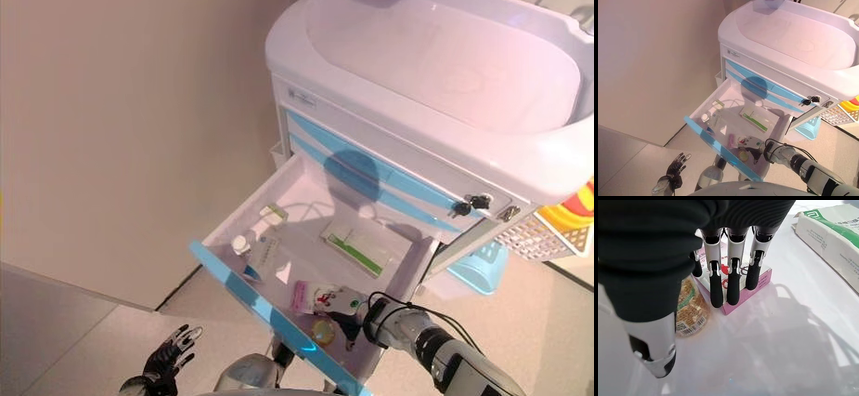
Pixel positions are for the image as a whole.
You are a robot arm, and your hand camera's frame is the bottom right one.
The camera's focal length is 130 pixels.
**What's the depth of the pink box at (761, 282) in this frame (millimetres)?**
Approx. 131 millimetres

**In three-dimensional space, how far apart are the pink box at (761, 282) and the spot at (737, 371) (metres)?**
Approx. 0.086 metres

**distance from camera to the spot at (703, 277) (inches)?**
Approx. 5.2 inches

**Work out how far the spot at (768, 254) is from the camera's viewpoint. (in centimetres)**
Approx. 16.8 centimetres

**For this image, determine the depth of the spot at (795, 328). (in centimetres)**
Approx. 10.7 centimetres

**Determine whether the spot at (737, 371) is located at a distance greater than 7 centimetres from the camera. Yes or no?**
Yes

